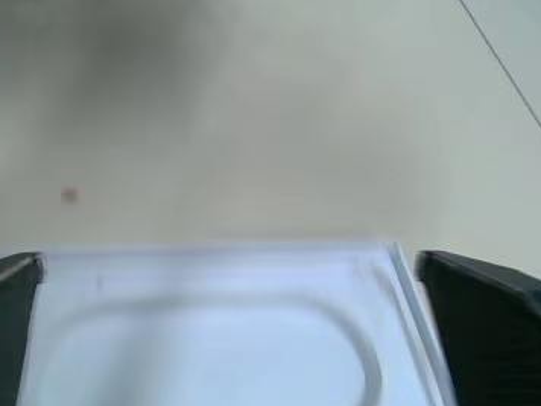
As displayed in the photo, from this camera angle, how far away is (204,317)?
0.249 metres

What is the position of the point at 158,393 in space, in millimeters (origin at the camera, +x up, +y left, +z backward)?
(-72, 42, -224)

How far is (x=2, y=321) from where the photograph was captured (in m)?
0.076

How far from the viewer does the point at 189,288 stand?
0.255 meters

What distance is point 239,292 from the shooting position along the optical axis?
26.1 cm

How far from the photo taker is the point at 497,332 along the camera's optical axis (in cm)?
8.1

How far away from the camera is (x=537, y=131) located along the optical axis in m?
0.399

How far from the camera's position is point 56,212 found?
25.8cm

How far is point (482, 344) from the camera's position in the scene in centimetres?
8.5

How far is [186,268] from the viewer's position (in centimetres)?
26.0
